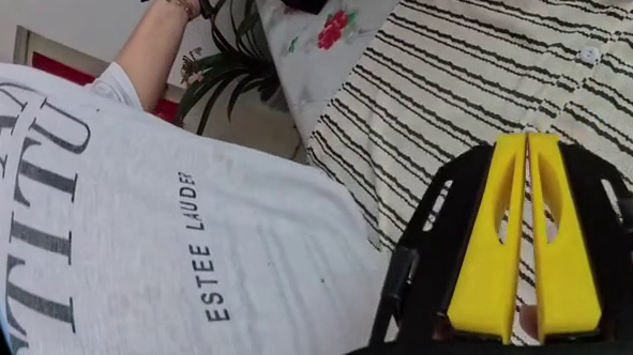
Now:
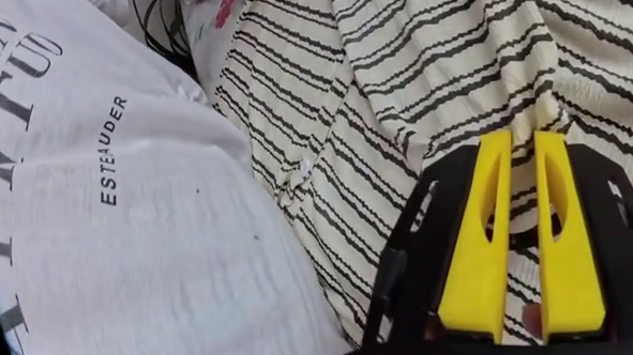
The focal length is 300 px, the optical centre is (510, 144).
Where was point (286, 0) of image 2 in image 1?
[427, 52]
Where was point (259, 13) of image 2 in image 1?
[389, 56]
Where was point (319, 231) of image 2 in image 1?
hidden
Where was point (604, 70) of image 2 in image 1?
out of view
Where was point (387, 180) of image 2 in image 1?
hidden
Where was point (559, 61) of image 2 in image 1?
out of view
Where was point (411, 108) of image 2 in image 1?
hidden
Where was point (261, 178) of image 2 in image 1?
[387, 222]
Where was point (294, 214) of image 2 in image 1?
hidden
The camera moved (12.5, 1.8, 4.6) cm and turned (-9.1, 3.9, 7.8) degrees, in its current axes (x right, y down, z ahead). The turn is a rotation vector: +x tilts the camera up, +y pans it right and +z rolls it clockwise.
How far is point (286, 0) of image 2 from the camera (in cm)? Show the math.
In image 1: (427, 52)
Lens distortion: too large to triangulate
Depth ≈ 26.7 cm
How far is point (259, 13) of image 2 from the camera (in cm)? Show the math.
In image 1: (389, 56)
Lens distortion: too large to triangulate
Depth ≈ 29.1 cm
